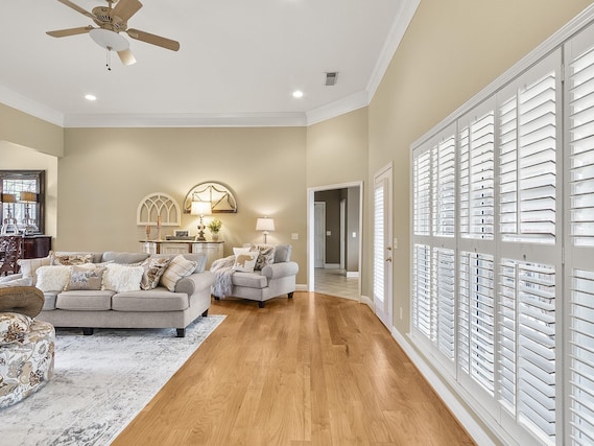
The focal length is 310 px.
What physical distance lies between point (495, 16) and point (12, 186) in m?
9.24

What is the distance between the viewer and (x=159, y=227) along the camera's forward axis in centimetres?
632

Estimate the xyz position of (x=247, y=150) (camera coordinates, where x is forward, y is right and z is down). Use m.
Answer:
(6.45, -1.01, -1.48)

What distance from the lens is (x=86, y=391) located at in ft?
7.68

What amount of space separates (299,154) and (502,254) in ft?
16.7

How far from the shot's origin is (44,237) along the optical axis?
21.4ft

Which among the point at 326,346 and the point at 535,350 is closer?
the point at 535,350

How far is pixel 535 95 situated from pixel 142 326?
3.87 meters

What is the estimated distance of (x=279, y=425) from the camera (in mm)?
1965

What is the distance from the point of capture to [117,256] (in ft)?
13.8

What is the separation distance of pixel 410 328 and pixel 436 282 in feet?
2.72

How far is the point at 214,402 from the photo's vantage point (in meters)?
2.21

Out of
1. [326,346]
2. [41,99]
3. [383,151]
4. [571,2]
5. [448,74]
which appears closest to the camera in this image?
[571,2]

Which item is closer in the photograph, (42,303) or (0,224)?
(42,303)

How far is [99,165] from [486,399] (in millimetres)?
7416

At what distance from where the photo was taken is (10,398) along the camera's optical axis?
6.85 feet

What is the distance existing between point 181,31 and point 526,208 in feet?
12.8

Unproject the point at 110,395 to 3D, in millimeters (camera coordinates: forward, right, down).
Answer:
(2292, -1369, 1261)

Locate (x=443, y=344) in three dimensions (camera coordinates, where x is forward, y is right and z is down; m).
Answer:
(2.30, 1.07, 0.89)

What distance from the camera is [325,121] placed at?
19.6 feet

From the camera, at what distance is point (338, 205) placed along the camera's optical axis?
9.75m

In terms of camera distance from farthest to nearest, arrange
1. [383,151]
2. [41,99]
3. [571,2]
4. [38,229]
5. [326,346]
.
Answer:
1. [38,229]
2. [41,99]
3. [383,151]
4. [326,346]
5. [571,2]

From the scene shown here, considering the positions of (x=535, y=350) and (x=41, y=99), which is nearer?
(x=535, y=350)
